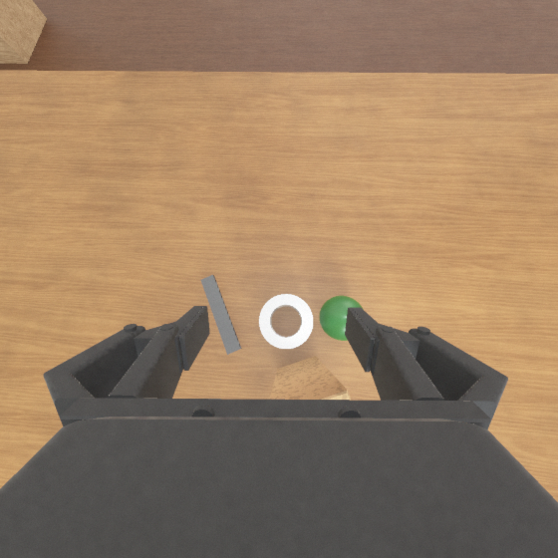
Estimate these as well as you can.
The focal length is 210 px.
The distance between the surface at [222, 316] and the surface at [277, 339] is 6.5 centimeters.
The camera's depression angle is 77°.
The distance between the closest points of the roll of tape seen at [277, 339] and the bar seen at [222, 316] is 2.8 centimeters.
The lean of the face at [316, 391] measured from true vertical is 0°.
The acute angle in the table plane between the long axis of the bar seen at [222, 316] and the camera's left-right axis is 66°.
